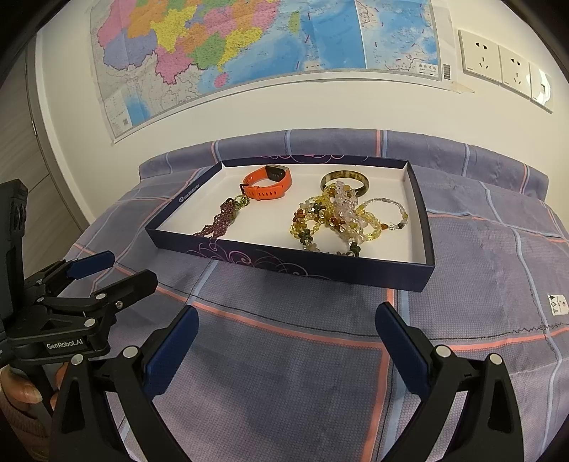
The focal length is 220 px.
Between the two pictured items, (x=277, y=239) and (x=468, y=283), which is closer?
(x=468, y=283)

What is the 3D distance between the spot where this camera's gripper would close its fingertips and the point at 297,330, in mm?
27

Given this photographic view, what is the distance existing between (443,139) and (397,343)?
37.2cm

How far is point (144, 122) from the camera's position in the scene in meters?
0.440

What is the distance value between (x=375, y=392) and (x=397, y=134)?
0.365m

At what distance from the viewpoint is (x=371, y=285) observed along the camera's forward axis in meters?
0.156

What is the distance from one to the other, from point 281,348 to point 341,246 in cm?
10.4

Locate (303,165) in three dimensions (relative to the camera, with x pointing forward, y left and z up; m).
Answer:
(0.297, -0.026, 0.116)

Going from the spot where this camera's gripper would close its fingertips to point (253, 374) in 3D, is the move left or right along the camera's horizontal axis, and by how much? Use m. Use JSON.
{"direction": "left", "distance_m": 0.022}

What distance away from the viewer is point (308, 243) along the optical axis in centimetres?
19.3

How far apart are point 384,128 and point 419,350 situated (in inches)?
14.47

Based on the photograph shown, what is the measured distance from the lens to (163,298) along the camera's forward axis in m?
0.182

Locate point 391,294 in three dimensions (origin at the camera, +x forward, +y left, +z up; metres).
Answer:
(0.148, -0.080, -0.037)

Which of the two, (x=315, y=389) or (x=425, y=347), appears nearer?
(x=425, y=347)

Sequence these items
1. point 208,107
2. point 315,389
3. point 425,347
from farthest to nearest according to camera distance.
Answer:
point 208,107 > point 315,389 > point 425,347

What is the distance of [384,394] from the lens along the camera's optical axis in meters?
0.098

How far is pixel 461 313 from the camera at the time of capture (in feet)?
0.390

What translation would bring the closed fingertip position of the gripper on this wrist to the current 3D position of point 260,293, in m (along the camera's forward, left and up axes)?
(0.043, 0.022, -0.002)

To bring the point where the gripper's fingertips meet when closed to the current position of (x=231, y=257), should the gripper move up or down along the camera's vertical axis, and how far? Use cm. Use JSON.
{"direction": "up", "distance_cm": 2.6}

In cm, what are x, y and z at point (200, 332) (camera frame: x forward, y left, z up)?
(15.2, 6.7, -6.8)

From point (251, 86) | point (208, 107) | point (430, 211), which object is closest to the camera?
point (430, 211)

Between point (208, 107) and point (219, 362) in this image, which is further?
point (208, 107)

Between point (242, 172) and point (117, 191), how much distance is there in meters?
0.744

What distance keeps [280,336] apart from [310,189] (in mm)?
190

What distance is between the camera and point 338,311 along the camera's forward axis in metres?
0.148

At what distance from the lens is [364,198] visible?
239 millimetres

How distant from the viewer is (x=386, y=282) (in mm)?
147
